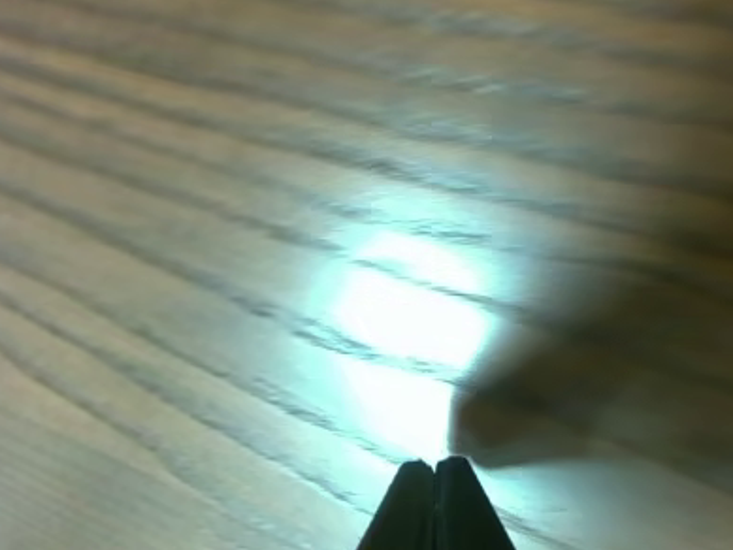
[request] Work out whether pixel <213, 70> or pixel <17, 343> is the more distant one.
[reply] pixel <17, 343>
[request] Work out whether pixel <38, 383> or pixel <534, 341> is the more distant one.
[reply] pixel <38, 383>
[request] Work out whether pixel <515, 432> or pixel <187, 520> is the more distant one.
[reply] pixel <187, 520>
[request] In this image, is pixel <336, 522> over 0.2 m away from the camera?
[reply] nope
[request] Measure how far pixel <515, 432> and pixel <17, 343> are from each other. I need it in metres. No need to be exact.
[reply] 0.12 m
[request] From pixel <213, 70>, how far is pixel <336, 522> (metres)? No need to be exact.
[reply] 0.09 m
